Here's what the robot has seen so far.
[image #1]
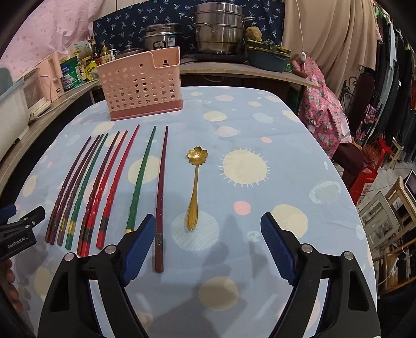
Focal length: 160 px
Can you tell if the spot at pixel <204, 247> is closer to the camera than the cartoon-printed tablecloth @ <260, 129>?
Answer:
yes
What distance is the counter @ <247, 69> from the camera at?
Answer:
Approximately 0.604 m.
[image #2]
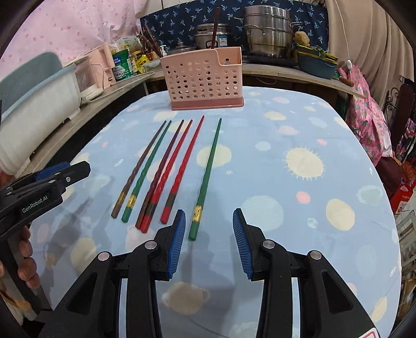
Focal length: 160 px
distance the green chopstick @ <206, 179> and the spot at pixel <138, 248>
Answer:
Roughly 0.144 m in a straight line.
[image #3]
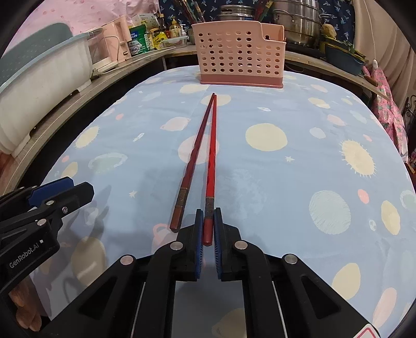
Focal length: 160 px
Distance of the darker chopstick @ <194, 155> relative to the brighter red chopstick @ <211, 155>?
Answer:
About 0.019 m, straight-line.
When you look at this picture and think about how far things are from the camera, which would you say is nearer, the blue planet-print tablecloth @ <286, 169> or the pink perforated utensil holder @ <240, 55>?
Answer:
The blue planet-print tablecloth sits closer.
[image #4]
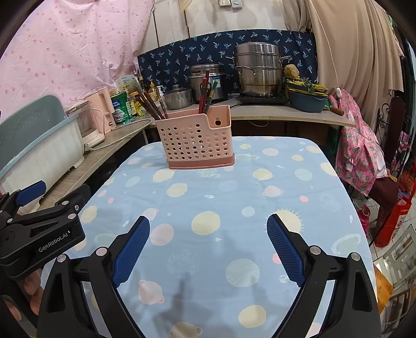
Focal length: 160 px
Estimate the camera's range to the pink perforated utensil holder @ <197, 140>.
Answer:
0.386 m from the camera.
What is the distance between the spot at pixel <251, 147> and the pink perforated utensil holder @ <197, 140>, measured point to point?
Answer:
Around 0.185 m.
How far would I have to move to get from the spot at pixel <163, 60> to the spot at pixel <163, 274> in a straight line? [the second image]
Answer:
Straight line: 0.393 m.
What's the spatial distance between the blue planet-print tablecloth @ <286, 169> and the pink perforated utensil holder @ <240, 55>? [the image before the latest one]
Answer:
The distance is about 0.249 m.
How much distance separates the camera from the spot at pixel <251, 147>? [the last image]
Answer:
Around 0.480 m.
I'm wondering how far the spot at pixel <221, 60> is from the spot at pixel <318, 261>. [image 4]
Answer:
That's roughly 1.284 m.
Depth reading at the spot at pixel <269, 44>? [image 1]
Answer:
About 0.512 m from the camera.
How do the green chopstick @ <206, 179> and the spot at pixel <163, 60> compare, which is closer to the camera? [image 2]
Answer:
The green chopstick @ <206, 179> is nearer the lens.
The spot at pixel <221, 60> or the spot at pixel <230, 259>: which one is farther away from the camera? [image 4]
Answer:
The spot at pixel <221, 60> is more distant.
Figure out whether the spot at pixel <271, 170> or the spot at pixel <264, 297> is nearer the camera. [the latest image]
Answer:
The spot at pixel <264, 297> is closer.
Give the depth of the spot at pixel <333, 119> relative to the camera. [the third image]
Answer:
0.200 m.
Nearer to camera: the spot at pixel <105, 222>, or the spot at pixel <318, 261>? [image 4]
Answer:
The spot at pixel <318, 261> is in front.
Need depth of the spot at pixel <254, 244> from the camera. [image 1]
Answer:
It's about 0.145 m away.
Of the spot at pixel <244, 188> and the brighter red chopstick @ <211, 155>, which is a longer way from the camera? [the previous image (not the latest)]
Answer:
The brighter red chopstick @ <211, 155> lies farther out.
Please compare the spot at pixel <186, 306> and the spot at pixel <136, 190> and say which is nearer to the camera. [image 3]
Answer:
The nearer one is the spot at pixel <186, 306>.
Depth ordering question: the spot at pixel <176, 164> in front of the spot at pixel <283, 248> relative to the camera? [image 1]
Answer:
no
